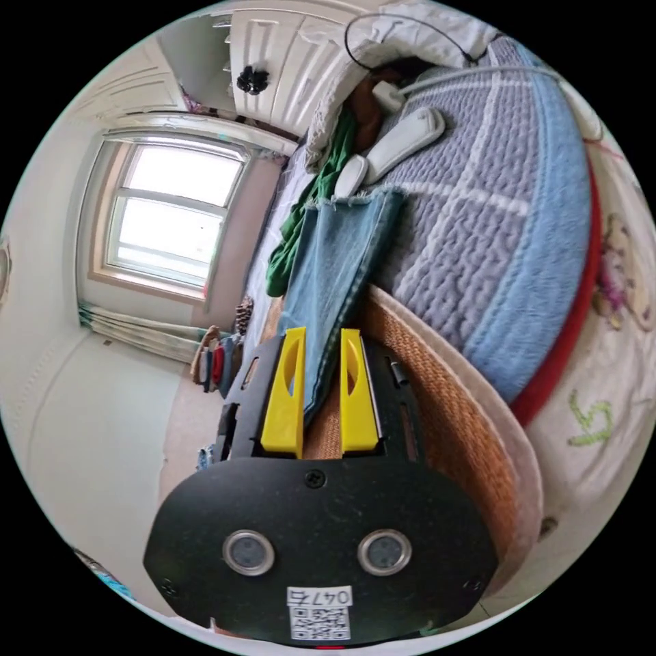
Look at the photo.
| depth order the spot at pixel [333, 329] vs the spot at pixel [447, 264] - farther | the spot at pixel [333, 329] |
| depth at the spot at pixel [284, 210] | 4 ft |
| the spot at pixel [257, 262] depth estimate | 7 ft |
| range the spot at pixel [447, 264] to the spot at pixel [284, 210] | 5 ft |
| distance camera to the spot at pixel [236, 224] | 8 ft |
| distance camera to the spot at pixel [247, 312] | 5 ft |
